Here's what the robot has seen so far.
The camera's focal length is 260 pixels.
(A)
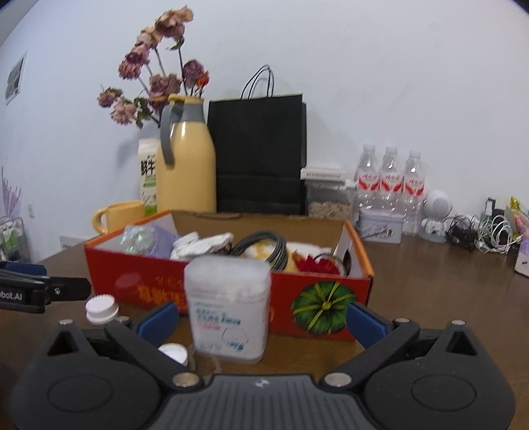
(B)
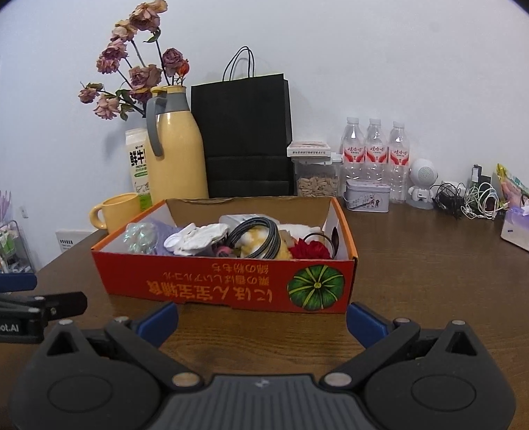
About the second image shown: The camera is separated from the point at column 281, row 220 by 471 mm.
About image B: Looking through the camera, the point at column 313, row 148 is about 548 mm away.
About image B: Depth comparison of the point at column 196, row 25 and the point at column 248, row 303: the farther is the point at column 196, row 25.
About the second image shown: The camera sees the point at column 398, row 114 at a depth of 608 mm.
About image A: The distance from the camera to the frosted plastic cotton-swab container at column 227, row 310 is 180 mm.
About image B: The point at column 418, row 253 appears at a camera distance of 381 mm.
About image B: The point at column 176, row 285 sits 277 mm from the camera.
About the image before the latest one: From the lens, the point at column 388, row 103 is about 599 mm away.
